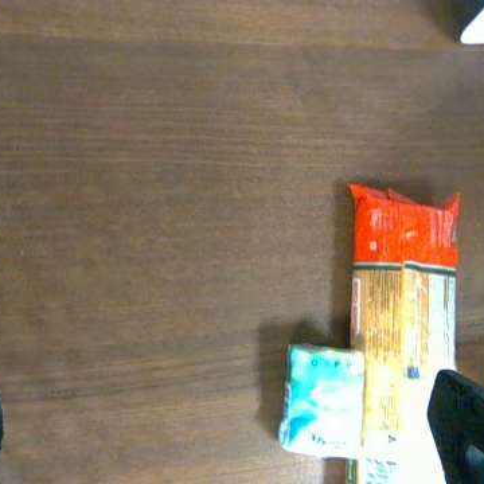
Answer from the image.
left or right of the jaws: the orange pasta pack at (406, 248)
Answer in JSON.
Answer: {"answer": "right"}
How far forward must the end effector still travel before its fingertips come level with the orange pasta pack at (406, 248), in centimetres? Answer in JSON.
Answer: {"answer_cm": 23}
